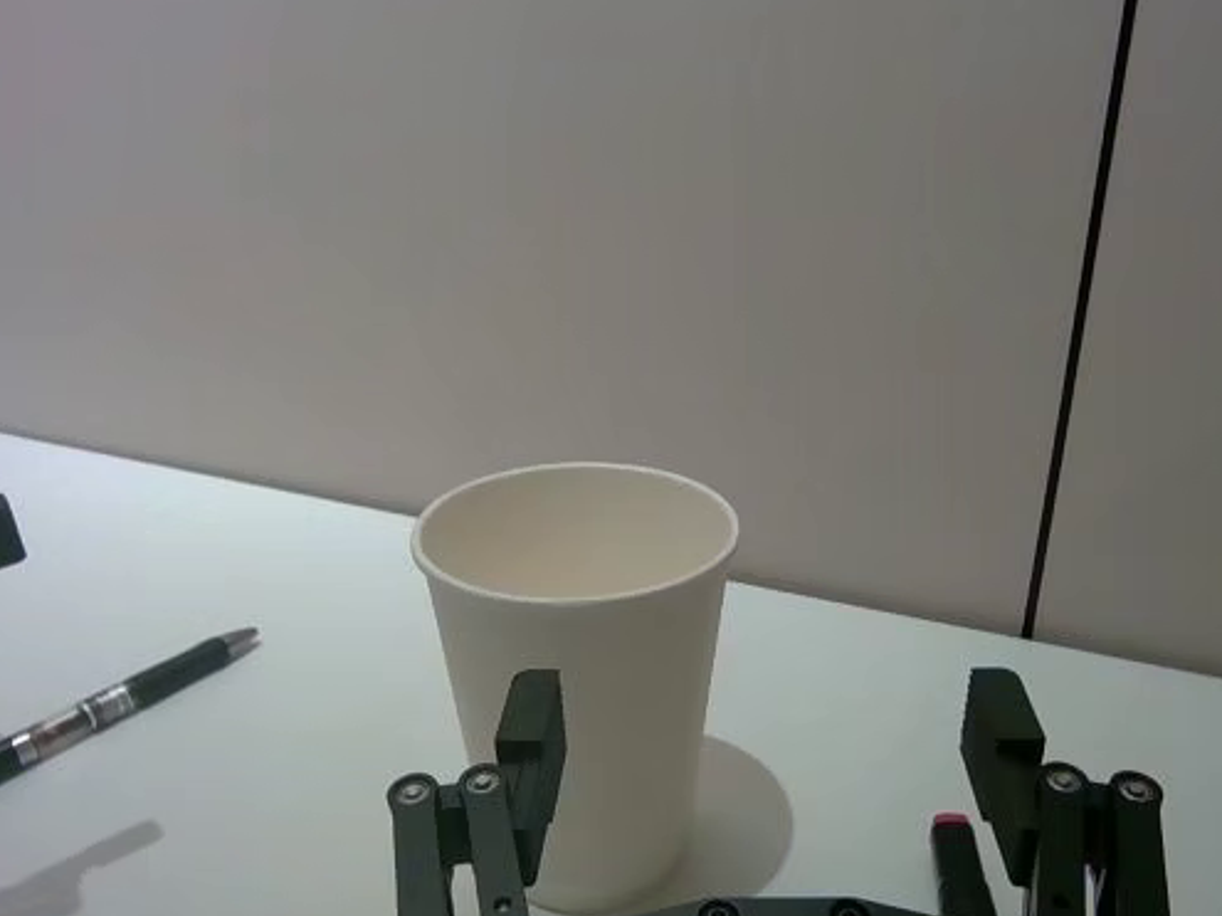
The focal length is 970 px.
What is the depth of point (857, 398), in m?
0.42
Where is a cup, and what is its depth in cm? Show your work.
Location: (581, 569)
Opposite edges: (556, 465), (667, 873)
Span in the image = sqrt((667 - 556)^2 + (873 - 465)^2) = 423 px
Real span: about 12.8 cm
Distance from the camera = focal length * real span / span in the image = 970 * 12.8 / 423 = 29.4 cm
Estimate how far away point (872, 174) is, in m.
0.38
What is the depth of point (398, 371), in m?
0.51
